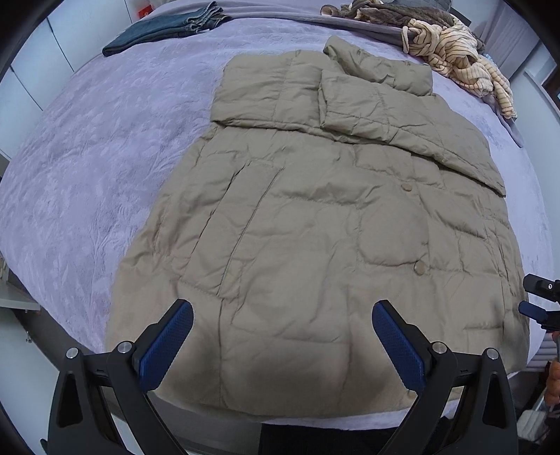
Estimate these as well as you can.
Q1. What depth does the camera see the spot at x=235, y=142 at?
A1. Somewhere near 23.6 cm.

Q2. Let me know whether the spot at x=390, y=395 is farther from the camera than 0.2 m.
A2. no

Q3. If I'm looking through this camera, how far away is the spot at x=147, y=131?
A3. 25.9 cm or so.

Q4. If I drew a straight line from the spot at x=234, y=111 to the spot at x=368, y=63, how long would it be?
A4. Looks like 26.5 cm.

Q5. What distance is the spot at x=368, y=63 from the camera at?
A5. Estimated at 28.7 cm.

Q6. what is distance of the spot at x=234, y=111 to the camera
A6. The spot at x=234, y=111 sits about 24.9 cm away.

